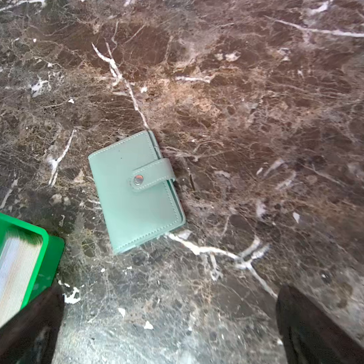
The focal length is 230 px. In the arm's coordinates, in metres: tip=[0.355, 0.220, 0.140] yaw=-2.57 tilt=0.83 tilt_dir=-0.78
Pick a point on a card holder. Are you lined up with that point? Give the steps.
Card holder: at (136, 191)
Going straight down, the gripper lands at: (198, 274)
Offset right in the image ≈ -0.058 m
Offset up in the image ≈ 0.074 m
Image right, in the arm's axes = (cos(yaw), sin(yaw)) = (cos(-2.57), sin(-2.57)) = (-0.841, -0.541)
Image up, in the arm's axes = (-sin(yaw), cos(yaw)) = (0.541, -0.841)
Move = offset right · image right + offset up · image up = -0.058 · (-0.841, -0.541) + 0.074 · (0.541, -0.841) = (0.089, -0.031) m
Target = tip + move = (0.355, 0.220) + (0.089, -0.031) = (0.444, 0.189) m
Distance to move = √(0.089² + (-0.031)²) = 0.094 m
Lined up (within 0.02 m)? 0.094 ≥ 0.02, so no
